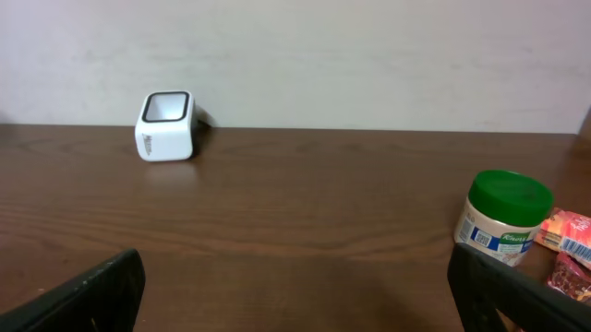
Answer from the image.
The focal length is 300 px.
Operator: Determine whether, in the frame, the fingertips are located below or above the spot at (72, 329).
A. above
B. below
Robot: A. above
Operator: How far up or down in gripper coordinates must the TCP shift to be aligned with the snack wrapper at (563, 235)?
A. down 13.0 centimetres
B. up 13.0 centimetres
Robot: A. down 13.0 centimetres
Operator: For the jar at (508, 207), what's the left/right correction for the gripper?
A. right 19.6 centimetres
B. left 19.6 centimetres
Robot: A. right 19.6 centimetres
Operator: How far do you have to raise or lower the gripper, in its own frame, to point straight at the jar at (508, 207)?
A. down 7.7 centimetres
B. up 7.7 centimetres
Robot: A. down 7.7 centimetres
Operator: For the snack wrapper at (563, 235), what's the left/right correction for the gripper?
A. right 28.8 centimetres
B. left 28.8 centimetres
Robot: A. right 28.8 centimetres
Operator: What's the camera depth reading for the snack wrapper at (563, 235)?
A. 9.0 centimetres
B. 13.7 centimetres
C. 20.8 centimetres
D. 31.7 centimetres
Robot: D. 31.7 centimetres
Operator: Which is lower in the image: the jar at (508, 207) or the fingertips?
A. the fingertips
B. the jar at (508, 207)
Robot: A. the fingertips
